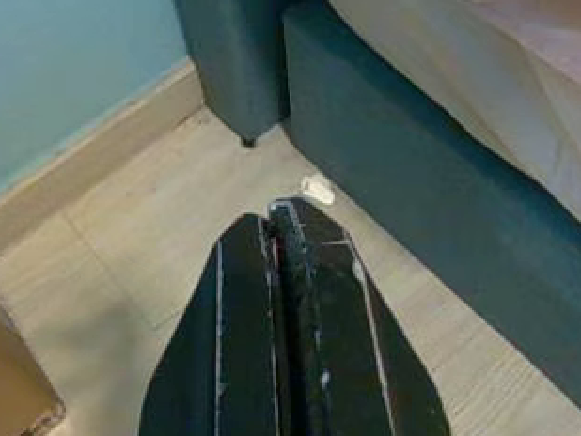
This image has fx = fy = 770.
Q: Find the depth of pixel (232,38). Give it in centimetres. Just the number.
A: 68.9
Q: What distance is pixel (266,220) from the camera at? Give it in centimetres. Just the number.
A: 9.7
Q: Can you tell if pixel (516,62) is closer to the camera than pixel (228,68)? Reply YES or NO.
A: YES
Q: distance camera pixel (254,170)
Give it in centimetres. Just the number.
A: 82.6
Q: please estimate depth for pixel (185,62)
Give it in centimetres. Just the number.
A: 81.4
